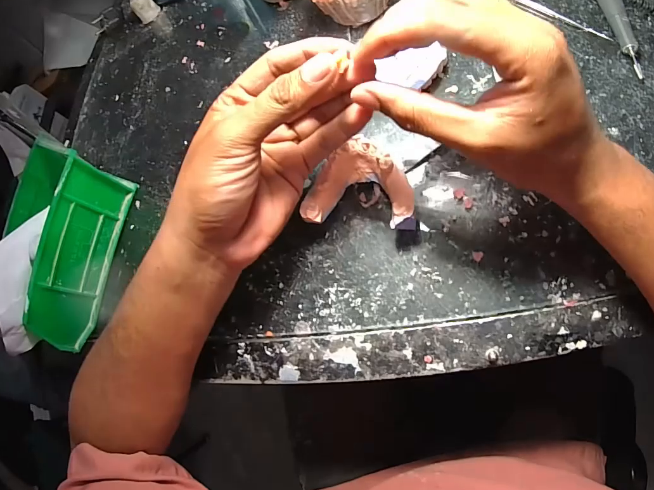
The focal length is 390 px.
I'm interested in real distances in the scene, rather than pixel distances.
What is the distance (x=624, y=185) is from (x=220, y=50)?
0.371 metres

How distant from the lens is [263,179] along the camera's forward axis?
226mm

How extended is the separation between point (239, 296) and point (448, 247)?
0.157 m

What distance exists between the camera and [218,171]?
19.1cm

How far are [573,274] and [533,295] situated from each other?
1.26 inches

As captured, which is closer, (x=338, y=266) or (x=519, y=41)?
(x=519, y=41)

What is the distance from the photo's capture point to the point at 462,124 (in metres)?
0.159

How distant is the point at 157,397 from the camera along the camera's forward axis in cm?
24.1

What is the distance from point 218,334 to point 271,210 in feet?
0.397

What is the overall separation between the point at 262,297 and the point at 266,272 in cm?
1.8

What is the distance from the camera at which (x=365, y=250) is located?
0.872 feet

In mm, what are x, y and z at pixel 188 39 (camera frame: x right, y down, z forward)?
(-165, -223, 375)

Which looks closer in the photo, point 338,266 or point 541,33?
point 541,33

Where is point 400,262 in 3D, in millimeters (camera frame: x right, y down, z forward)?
(49, 12, 257)

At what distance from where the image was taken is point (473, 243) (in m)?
0.244

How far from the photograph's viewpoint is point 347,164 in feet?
0.857

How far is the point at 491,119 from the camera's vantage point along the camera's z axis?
0.505ft

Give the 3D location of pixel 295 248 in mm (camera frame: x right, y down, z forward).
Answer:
(-23, 3, 283)

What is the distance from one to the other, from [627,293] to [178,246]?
0.932ft

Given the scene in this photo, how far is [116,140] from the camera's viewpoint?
0.375m
